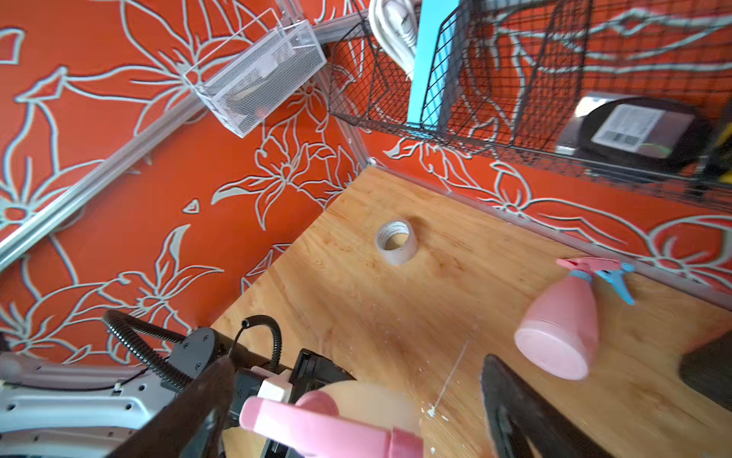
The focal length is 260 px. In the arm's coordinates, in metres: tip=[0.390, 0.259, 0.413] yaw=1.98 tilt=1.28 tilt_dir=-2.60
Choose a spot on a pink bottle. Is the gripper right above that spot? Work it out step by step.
Pink bottle: pixel (555, 337)
Where the gripper would land: below the picture
Error right in the picture ≈ 0.135 m
Error up in the picture ≈ 0.104 m
Picture right, in the arm's axes = (cos(yaw), sin(yaw)) = (cos(1.98), sin(1.98)) = (-0.398, 0.917)
Picture up, in the arm's axes = (-sin(yaw), cos(yaw)) = (-0.917, -0.398)
Move = error right × picture right + error up × picture up = 0.135 × (-0.398, 0.917) + 0.104 × (-0.917, -0.398) = (-0.149, 0.082) m
Target = tip + move = (0.390, 0.259) + (-0.149, 0.082) = (0.241, 0.341) m
Distance to move = √((-0.149)² + 0.082²) = 0.170 m
Lined up (within 0.02 m)? 0.170 ≥ 0.02, so no
